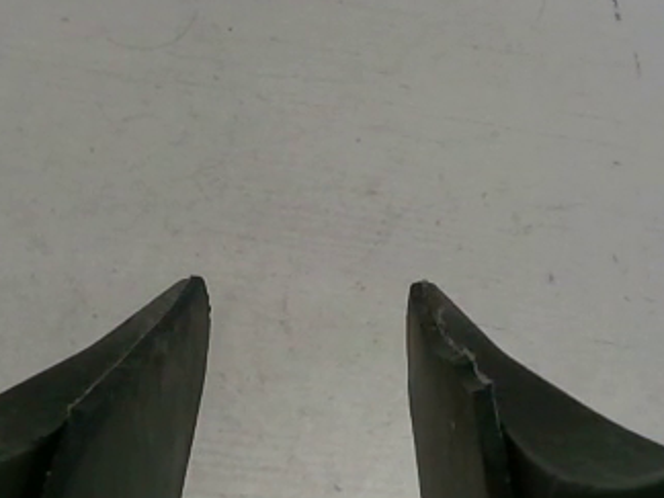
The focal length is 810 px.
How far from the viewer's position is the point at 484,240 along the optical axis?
0.328 meters

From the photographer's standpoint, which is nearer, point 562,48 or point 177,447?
point 177,447

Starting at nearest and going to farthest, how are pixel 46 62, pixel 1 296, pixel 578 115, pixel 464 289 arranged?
pixel 1 296 → pixel 464 289 → pixel 46 62 → pixel 578 115

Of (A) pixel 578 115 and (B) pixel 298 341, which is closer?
(B) pixel 298 341

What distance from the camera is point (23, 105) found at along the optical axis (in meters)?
0.330

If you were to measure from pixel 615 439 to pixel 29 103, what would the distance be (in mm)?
306

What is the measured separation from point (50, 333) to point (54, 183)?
0.062 meters

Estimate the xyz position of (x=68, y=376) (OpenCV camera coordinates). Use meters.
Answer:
(-0.032, 0.015, 0.098)

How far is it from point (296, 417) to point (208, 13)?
0.189 metres

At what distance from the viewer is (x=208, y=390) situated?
0.943 feet

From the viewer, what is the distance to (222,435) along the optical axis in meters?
0.281

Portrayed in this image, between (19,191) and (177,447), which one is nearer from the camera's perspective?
(177,447)

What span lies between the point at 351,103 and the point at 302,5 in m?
0.059

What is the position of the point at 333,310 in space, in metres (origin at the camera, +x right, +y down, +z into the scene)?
(0.000, 0.023, 0.306)

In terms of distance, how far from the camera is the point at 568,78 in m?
0.372

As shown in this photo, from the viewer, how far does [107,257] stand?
30.5 cm

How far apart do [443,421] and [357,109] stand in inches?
10.34

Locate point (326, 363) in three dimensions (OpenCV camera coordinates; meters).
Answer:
(-0.002, 0.042, 0.297)

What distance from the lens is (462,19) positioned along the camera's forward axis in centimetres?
38.0

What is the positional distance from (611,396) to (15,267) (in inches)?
8.98

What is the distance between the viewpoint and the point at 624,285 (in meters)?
0.326

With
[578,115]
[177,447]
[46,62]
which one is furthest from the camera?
[578,115]

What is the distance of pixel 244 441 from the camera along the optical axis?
281mm
